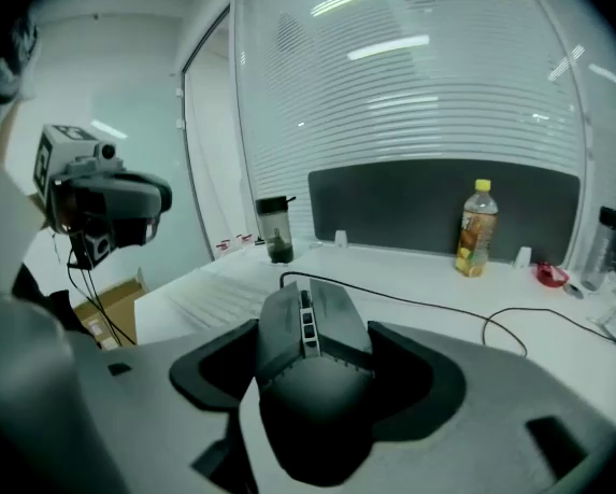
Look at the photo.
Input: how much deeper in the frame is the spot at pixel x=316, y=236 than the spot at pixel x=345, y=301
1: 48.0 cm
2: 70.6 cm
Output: 1
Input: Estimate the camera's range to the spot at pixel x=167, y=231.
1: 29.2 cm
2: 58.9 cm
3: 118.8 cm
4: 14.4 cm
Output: 3
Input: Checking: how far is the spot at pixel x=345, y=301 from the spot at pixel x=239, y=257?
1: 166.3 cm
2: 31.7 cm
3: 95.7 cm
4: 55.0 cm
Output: 4
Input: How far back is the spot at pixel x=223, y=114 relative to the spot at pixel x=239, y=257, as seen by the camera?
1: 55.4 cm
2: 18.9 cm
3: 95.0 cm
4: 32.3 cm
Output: 3
